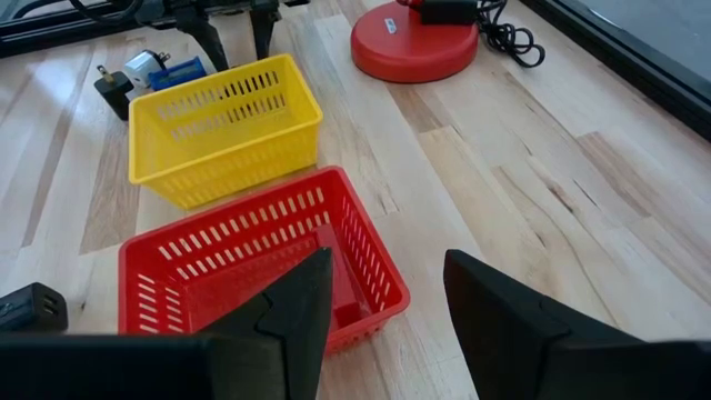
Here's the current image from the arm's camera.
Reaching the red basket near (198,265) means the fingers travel 125mm to the left, 78mm down and 133mm forward.
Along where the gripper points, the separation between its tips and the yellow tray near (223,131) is 273mm.
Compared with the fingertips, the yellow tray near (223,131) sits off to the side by 145mm to the left.
